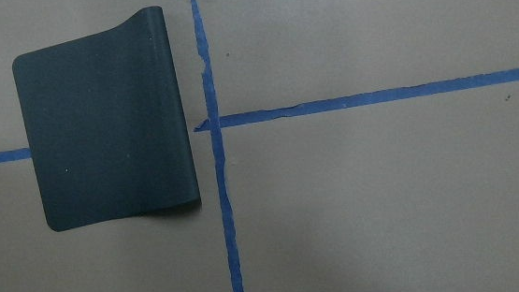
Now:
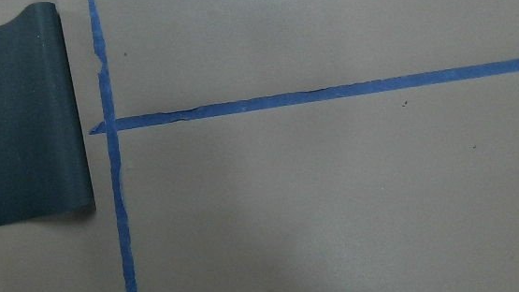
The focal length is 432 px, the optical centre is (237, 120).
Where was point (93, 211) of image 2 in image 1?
[199, 205]
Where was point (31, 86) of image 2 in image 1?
[140, 86]
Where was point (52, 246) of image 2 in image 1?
[160, 239]
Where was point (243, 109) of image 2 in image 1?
[344, 105]
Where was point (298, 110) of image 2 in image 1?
[399, 105]
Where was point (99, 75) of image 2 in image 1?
[203, 75]
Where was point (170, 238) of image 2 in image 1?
[274, 231]
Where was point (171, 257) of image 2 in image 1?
[275, 250]
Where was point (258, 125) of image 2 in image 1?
[359, 121]
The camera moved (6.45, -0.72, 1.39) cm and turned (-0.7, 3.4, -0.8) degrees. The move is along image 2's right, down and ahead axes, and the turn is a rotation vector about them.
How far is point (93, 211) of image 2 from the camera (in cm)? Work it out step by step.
Match in image 1: (199, 205)
Lens distortion: small
With the camera's turn undone = (199, 205) rotated by (0.7, -3.4, 0.8) degrees = (172, 199)
Disparity in x = 172 - 93 = 79 px
Pixels from centre = 172 - 237 = -65 px
Depth = (focal length × move right - pixels from centre × move ahead) / disparity = (432 × 6.45 - (-65) × 1.39) / 79 = (2786.4 - (-90.35)) / 79 = 2876.75 / 79 = 36.4 cm
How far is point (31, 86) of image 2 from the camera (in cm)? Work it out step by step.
Match in image 1: (140, 86)
Lens distortion: small
With the camera's turn undone = (140, 86) rotated by (0.7, -3.4, 0.8) degrees = (113, 79)
Disparity in x = 113 - 31 = 82 px
Pixels from centre = 113 - 237 = -124 px
Depth = (focal length × move right - pixels from centre × move ahead) / disparity = (432 × 6.45 - (-124) × 1.39) / 82 = (2786.4 - (-172.36)) / 82 = 2958.76 / 82 = 36.1 cm
